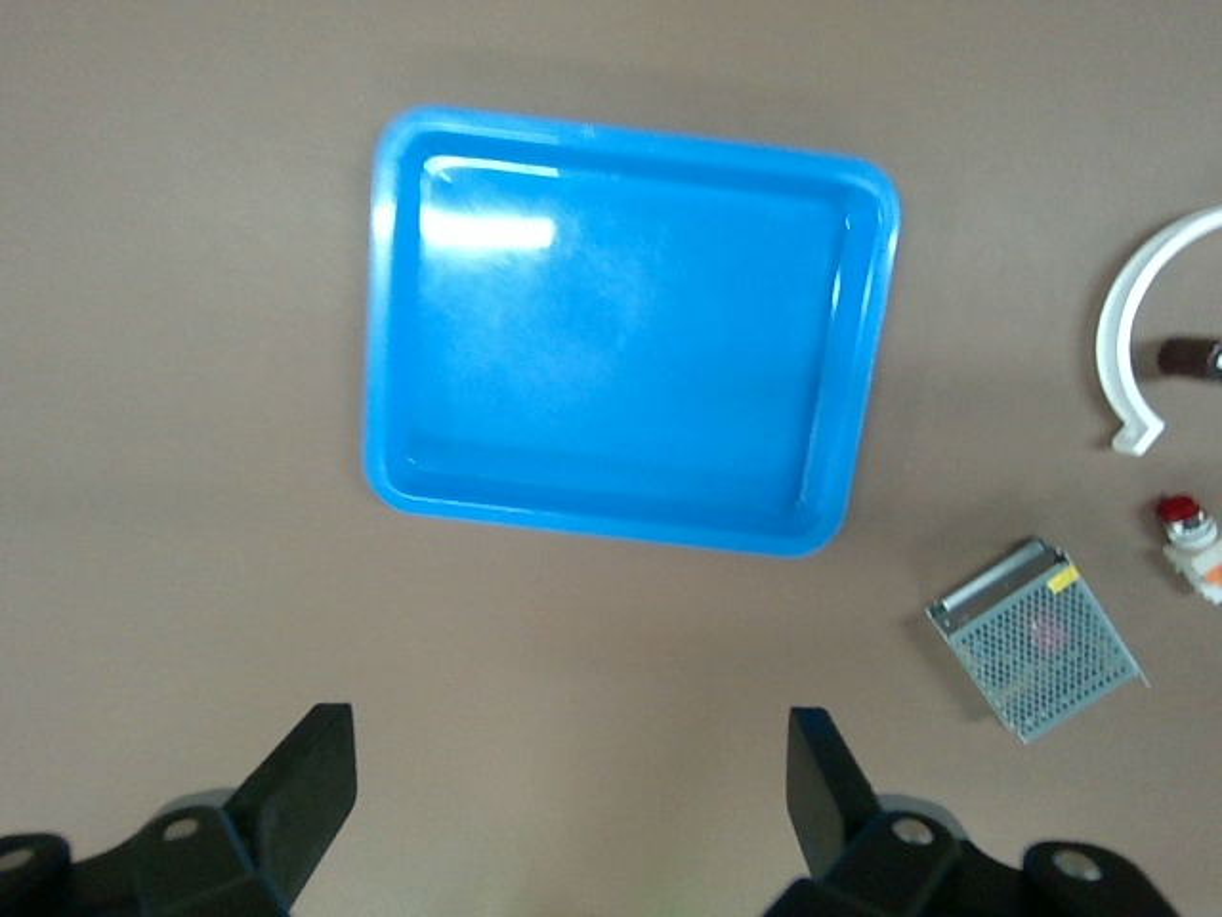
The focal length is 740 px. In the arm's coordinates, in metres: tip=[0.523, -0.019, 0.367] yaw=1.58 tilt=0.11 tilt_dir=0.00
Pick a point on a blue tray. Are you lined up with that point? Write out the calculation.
Blue tray: pixel (625, 323)
Going straight down, the gripper lands at: (603, 449)
Offset right in the image ~ 0.017 m
Offset up in the image ~ 0.088 m
Image right, in the arm's axes = (cos(yaw), sin(yaw)) = (cos(1.58), sin(1.58)) = (-0.009, 1.000)
Image up, in the arm's axes = (-sin(yaw), cos(yaw)) = (-1.000, -0.009)
Move = offset right * image right + offset up * image up = 0.017 * (-0.009, 1.000) + 0.088 * (-1.000, -0.009) = (-0.088, 0.016) m
Goal = tip + move = (0.523, -0.019) + (-0.088, 0.016) = (0.435, -0.003) m
Distance to move = sqrt((-0.088)**2 + 0.016**2) = 0.089 m
Lined up (within 0.02 m)? 0.089 >= 0.02, so no
